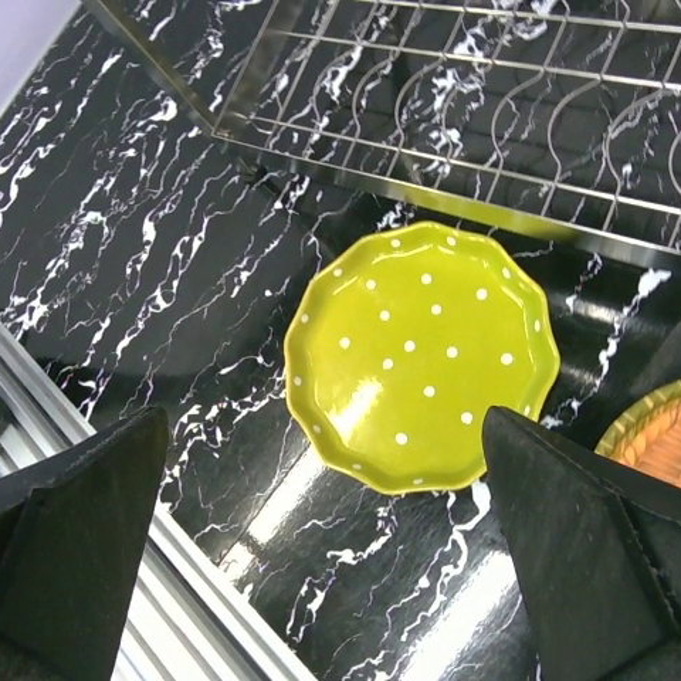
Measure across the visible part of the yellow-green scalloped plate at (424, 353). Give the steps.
Real size: about 19.2 cm
Edge pixels: (319, 454), (513, 261)
Apparent size = sqrt((513 - 319)^2 + (454 - 261)^2) = 274 px
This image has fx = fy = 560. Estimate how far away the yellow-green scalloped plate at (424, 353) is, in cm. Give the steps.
Distance = focal length * real size / apparent size = 560 * 19.2 / 274 = 39.2 cm
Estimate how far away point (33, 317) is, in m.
0.58
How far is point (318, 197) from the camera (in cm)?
48.2
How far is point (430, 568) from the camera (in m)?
0.38
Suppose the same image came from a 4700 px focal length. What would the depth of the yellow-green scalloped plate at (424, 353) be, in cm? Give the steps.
Distance = focal length * real size / apparent size = 4700 * 19.2 / 274 = 329.3 cm
